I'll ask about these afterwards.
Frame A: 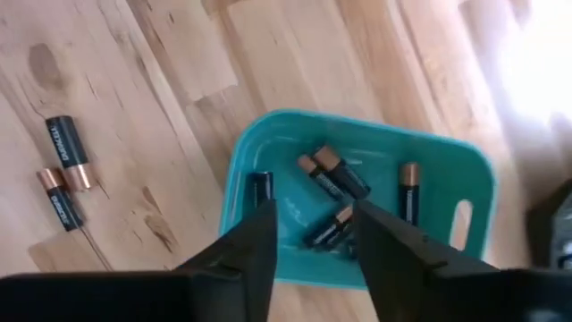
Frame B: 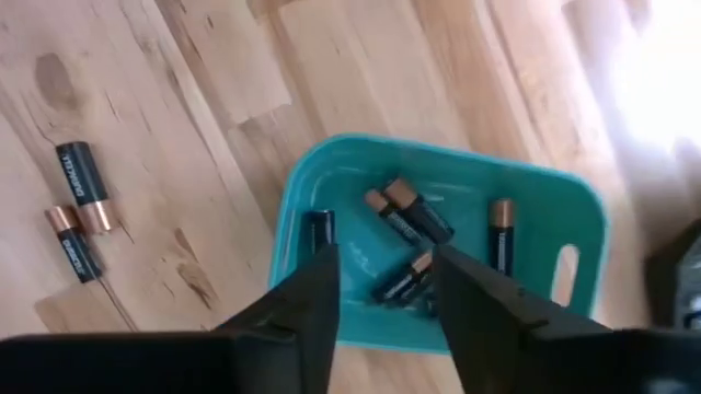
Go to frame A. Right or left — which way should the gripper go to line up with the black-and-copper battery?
Left.
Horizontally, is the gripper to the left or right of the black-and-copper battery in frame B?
Right.
